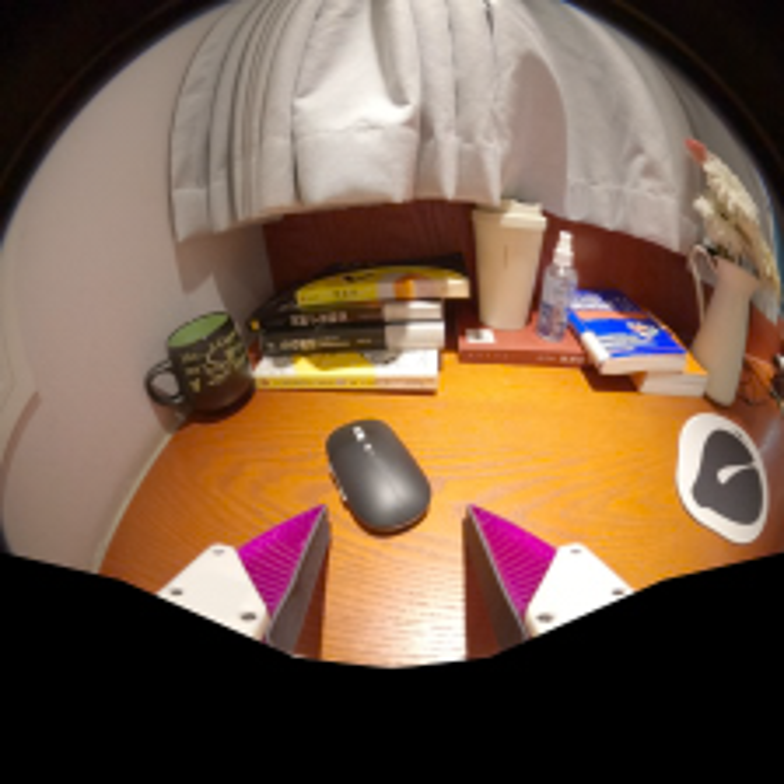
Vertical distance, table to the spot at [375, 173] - 22 cm
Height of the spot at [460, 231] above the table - 13 cm
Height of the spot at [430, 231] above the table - 13 cm
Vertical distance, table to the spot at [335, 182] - 21 cm
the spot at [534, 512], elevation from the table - 0 cm
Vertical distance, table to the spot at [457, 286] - 9 cm
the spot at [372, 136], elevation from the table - 25 cm
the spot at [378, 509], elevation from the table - 2 cm
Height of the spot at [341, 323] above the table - 6 cm
